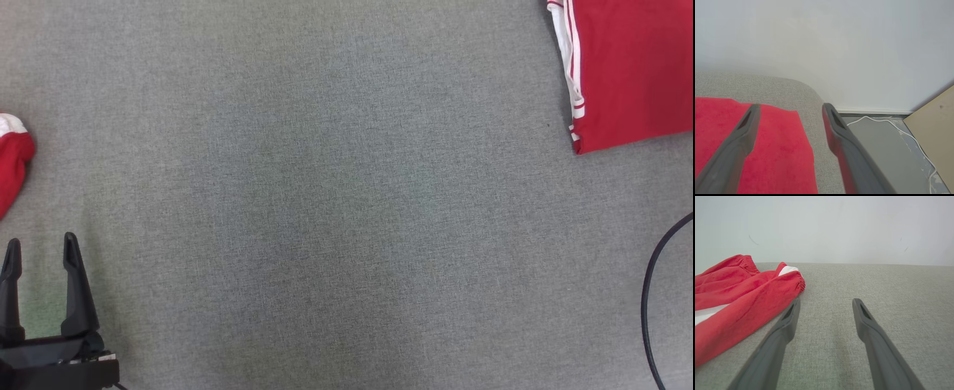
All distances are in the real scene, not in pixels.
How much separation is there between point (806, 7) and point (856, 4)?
0.121 metres

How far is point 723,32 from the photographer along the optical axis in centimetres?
31.7

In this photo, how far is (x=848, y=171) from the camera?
6.8 cm

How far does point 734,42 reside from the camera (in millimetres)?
347

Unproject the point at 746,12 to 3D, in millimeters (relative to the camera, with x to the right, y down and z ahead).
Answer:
(-164, -182, 303)

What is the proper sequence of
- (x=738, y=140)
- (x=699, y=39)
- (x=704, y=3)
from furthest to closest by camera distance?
(x=699, y=39) → (x=704, y=3) → (x=738, y=140)

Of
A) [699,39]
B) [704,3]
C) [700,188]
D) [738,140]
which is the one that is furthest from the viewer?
[699,39]

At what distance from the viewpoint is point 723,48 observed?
13.62 inches

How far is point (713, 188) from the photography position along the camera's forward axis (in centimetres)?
4.9

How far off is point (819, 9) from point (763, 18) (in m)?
0.131

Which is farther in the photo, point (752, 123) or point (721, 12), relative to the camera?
point (721, 12)

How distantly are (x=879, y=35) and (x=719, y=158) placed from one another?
512 millimetres

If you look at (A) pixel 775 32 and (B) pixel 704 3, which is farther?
(A) pixel 775 32

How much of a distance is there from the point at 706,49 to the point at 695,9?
0.323 ft

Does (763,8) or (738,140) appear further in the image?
(763,8)

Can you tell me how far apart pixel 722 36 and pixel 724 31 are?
15mm

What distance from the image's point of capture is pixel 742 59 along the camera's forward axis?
39.2cm

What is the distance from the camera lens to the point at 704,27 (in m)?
0.290

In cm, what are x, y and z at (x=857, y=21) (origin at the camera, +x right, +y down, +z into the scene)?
(8.5, -19.6, 41.9)

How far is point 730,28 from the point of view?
31.7 centimetres

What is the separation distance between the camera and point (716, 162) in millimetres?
56

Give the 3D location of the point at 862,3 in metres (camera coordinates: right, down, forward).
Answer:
(0.089, -0.222, 0.380)

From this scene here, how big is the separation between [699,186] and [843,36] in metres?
0.454
